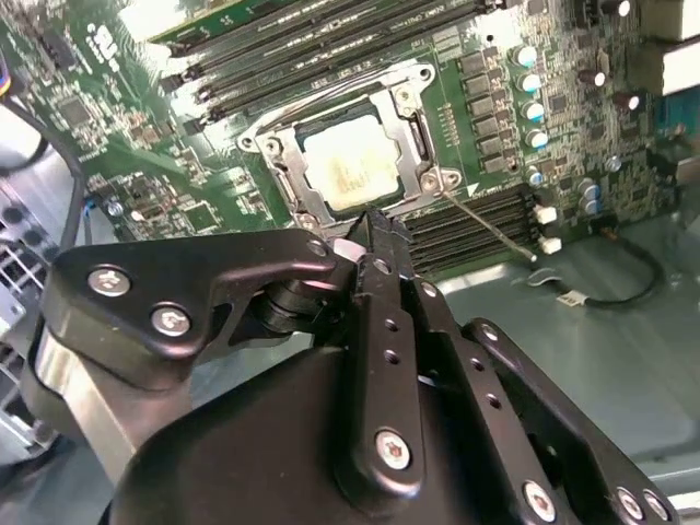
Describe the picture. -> A black robotic hand reaches toward a processor socket on a green motherboard with memory slots on either side.
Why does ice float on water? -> Ice is less dense than liquid water because its molecules spread out as it freezes.
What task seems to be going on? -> Working on a computer's processor socket
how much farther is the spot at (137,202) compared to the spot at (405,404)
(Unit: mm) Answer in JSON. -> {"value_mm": 169}
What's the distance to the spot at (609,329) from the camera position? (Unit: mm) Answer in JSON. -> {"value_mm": 201}
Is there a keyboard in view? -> No, there isn't.
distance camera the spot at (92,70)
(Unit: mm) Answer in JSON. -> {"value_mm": 204}
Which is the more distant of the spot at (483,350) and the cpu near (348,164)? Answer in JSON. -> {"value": "cpu near (348,164)"}
